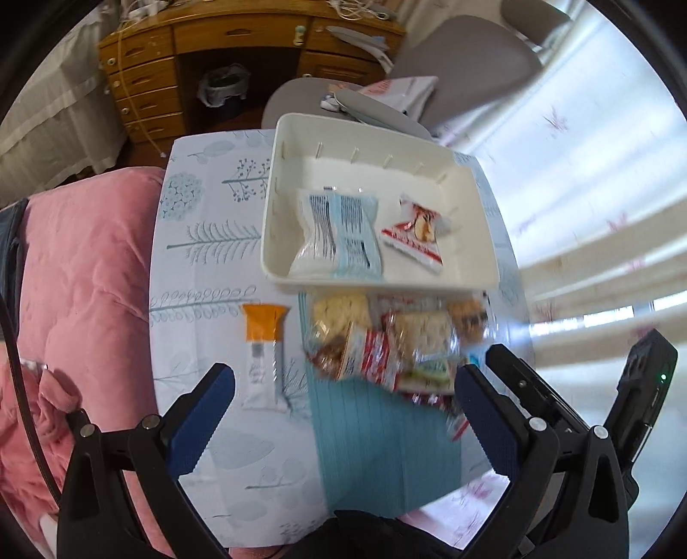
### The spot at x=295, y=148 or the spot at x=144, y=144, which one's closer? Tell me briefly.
The spot at x=295, y=148, I think.

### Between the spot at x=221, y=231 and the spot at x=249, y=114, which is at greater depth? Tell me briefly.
That's the spot at x=249, y=114.

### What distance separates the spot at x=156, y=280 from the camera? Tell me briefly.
Somewhere near 301mm.

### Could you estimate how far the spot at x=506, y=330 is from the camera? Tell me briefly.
437mm or so.

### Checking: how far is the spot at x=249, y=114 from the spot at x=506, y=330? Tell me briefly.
About 1507mm apart.

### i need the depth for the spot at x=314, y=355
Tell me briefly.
Roughly 314mm.

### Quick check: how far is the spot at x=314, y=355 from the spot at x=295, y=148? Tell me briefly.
approx 320mm

